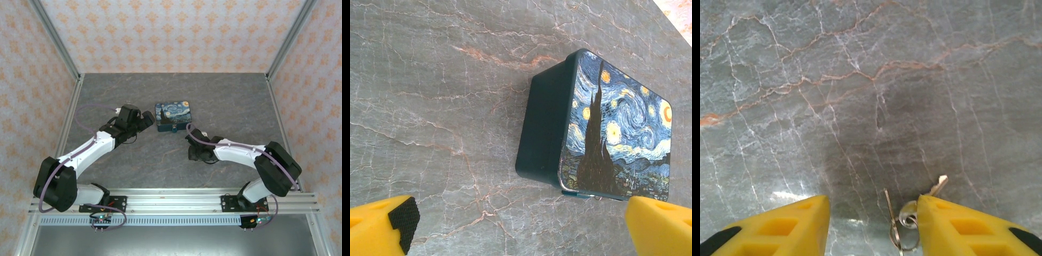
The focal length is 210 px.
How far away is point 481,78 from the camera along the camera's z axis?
0.716ft

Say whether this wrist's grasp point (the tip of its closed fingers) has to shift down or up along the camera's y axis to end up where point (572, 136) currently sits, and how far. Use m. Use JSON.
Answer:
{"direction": "up", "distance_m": 0.028}

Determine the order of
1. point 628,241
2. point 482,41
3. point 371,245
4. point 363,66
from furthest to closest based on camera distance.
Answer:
point 628,241, point 482,41, point 363,66, point 371,245

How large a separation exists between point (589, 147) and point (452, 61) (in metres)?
0.15

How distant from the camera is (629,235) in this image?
12.61 inches

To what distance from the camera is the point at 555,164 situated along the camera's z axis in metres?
0.17

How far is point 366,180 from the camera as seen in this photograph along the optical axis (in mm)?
162

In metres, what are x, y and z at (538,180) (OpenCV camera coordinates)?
(0.019, 0.050, 0.202)

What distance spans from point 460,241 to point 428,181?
0.07 metres

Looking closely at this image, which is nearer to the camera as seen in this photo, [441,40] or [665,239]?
[665,239]

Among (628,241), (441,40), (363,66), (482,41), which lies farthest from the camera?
(628,241)

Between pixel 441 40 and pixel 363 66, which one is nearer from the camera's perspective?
pixel 363 66

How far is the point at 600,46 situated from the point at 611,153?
19.9 cm

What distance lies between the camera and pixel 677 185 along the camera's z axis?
0.41 metres

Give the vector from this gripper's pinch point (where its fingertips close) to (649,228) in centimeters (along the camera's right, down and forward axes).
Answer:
(4.8, 0.4, -1.5)

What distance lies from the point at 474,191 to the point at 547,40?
0.661ft

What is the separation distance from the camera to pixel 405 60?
18.3cm

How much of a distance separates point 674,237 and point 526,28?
24.7 centimetres

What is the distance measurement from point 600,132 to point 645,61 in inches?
11.15

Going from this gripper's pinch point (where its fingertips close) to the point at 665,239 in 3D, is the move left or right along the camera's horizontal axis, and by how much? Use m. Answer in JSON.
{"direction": "right", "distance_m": 0.048}

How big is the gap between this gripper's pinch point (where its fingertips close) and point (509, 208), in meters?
0.14

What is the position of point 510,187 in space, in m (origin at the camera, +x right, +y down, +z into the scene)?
(-0.008, 0.063, 0.224)

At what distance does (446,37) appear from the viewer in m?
0.20

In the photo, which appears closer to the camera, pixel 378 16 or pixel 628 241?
pixel 378 16

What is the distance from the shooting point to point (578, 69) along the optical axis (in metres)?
0.18

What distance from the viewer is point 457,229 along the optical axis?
0.635 ft

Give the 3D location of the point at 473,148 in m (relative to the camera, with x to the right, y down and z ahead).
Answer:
(-0.044, 0.020, 0.208)
